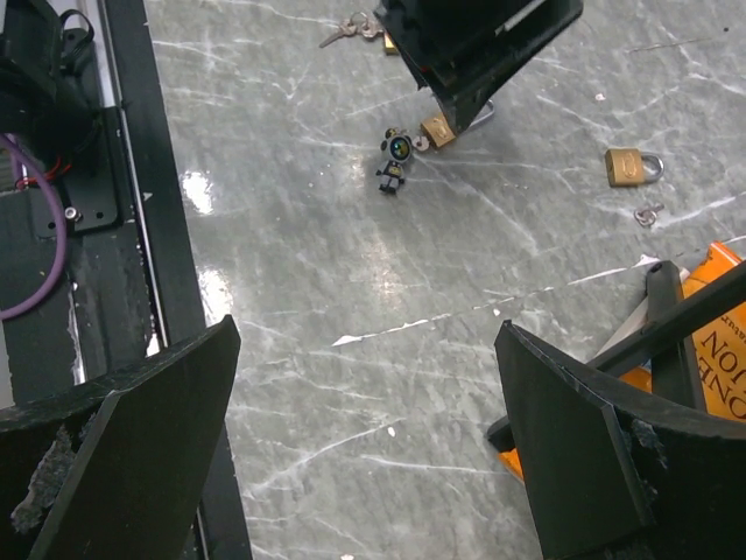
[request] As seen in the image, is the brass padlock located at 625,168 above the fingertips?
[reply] yep
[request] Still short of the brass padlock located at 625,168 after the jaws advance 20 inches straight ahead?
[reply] nope
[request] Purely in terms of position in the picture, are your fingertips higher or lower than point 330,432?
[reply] higher
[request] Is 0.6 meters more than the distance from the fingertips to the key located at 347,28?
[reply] yep
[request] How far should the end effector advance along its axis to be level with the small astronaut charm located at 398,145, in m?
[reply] 0.283 meters
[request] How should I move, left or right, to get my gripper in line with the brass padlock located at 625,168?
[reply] right
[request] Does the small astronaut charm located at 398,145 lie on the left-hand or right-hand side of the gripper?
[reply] right
